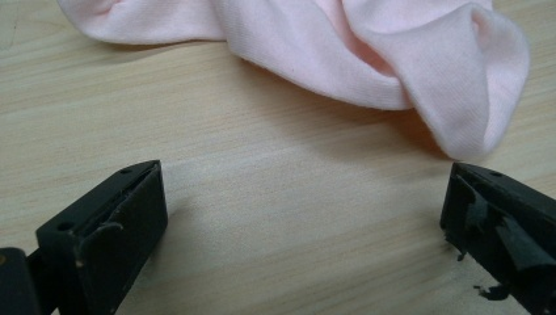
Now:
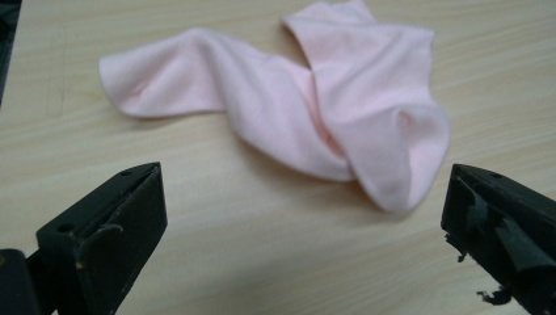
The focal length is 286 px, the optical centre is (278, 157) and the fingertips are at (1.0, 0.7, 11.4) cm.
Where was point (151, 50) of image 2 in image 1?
out of view
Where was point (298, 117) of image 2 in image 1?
[320, 30]
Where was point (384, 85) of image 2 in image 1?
out of view
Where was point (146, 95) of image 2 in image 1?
[117, 12]
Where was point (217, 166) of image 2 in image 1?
[212, 104]
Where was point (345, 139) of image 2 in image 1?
[394, 47]
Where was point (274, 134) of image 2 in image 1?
[289, 49]
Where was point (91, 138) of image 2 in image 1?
[47, 73]
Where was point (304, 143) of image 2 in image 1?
[333, 59]
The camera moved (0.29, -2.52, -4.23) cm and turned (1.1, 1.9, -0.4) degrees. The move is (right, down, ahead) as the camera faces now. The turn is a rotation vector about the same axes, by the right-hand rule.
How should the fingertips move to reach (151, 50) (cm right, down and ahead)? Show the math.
Same point in image 1: out of view, so can't triangulate
Estimated depth ≈ 16.3 cm
Right of the camera = (x - centre x) * depth / focal length = (151 - 278) * 16.3 / 286 = -7.2 cm
Down from the camera = (y - centre y) * depth / focal length = (50 - 157) * 16.3 / 286 = -6.1 cm
Offset = (right, down, depth) - fingertips = (-7.2, -6.1, 16.3) - (1.0, 0.7, 11.4) = (-8.2, -6.8, 4.9) cm
Between the fingers? no
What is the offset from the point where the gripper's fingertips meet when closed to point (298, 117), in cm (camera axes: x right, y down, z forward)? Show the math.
Same point in image 1: (320, 30)
Lens distortion: small
Corrected for the turn = (320, 30) rotated by (-1.1, -1.9, 0.4) degrees = (311, 37)
Shift in y = 37 - 117 = -80 px
Pixels from centre = 37 - 157 = -120 px
Depth = (focal length * move down - pixels from centre * move ahead) / shift = (286 * (-2.52) - (-120) * (-4.23)) / (-80) = (-720.72 - 507.6) / (-80) = -1228.32 / (-80) = 15.4 cm
Right of the camera = (x - centre x) * depth / focal length = (298 - 278) * 15.4 / 286 = 1.1 cm
Down from the camera = (y - centre y) * depth / focal length = (117 - 157) * 15.4 / 286 = -2.2 cm
Offset = (right, down, depth) - fingertips = (1.1, -2.2, 15.4) - (1.0, 0.7, 11.4) = (0.1, -2.9, 4.0) cm
Between the fingers? no
